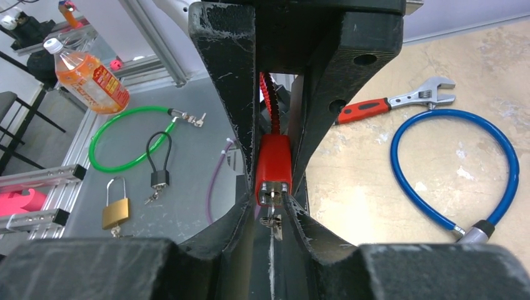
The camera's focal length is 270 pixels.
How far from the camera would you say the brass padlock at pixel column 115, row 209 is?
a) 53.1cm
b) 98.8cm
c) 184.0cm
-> a) 53.1cm
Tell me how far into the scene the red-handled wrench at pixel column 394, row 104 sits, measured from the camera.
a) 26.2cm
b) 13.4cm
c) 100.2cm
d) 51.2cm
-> d) 51.2cm
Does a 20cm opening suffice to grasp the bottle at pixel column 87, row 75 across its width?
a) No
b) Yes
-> b) Yes
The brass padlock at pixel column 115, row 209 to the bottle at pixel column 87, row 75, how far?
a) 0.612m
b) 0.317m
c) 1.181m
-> b) 0.317m
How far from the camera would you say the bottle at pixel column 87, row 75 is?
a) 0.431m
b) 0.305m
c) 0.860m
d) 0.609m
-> d) 0.609m
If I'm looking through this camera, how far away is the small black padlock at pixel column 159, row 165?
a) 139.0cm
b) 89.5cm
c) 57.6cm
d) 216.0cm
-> c) 57.6cm
